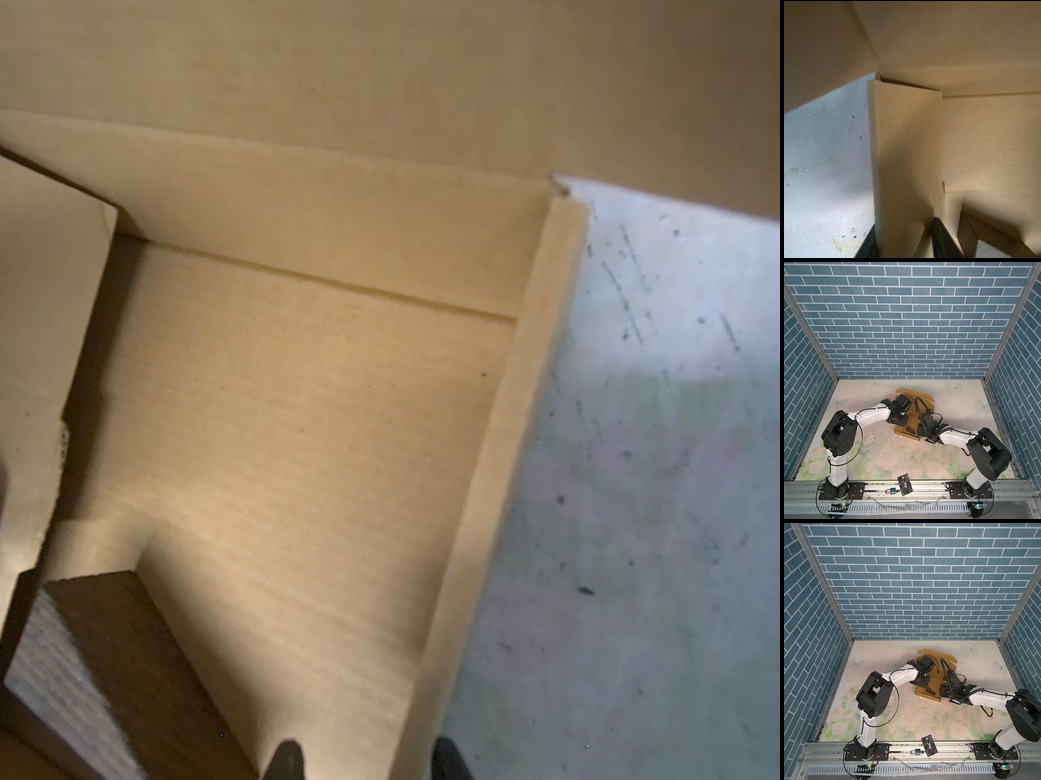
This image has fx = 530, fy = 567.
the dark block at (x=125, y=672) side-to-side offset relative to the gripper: left: 5 centimeters
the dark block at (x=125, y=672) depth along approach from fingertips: 3 centimeters
